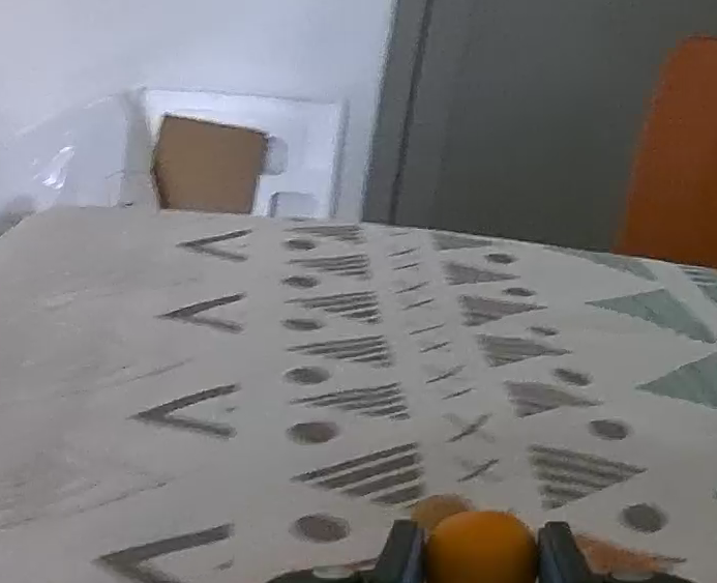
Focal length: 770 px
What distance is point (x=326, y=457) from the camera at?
Its depth is about 284 mm.
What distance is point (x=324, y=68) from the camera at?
Its depth is about 1620 mm.
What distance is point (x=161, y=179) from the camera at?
Its depth is about 1645 mm.
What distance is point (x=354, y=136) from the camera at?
Its depth is about 1680 mm.
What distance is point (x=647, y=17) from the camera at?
Its depth is about 1545 mm.
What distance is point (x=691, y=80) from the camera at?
Its depth is about 700 mm.
